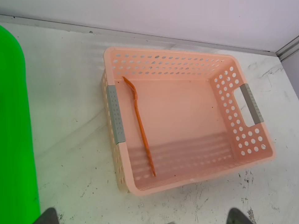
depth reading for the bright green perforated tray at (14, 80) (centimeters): 24.3
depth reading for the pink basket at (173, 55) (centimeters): 38.1
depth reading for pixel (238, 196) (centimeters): 42.4
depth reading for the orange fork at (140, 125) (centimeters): 37.8
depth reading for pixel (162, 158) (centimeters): 37.9
